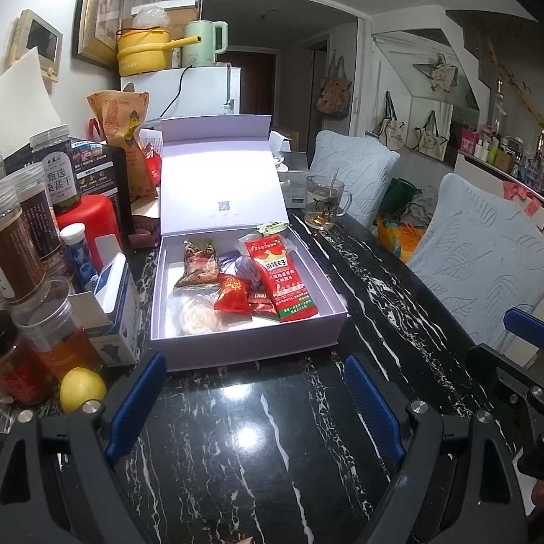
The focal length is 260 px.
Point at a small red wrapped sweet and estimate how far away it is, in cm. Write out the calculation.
Pixel: (231, 294)
Endpoints: (218, 292), (249, 296)
Apparent size = √((249 - 218)² + (296 - 292)²) = 31 px
True size ≈ 4.1 cm
Depth = focal length × true size / apparent size = 260 × 4.1 / 31 = 34.4 cm
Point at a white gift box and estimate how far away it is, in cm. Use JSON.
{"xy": [332, 324], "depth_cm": 28.6}
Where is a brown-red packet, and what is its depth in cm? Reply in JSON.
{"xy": [198, 261], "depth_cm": 37.2}
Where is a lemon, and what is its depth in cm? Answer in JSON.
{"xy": [83, 389], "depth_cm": 19.4}
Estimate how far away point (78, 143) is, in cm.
30.0
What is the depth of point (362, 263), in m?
0.46
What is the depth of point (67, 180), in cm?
24.7
